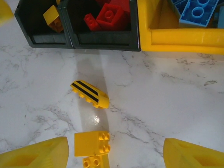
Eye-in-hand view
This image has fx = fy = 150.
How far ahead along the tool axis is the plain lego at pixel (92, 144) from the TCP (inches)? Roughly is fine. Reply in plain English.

3 in in the pointing direction.

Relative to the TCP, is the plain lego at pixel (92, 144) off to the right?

no

